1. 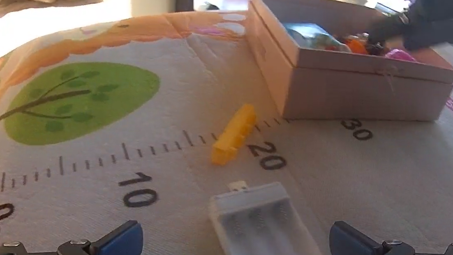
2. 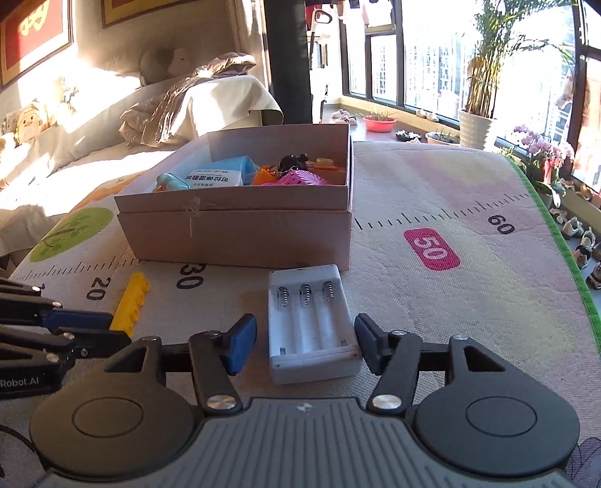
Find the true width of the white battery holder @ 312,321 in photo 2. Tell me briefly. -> Probably around 4.2 centimetres.
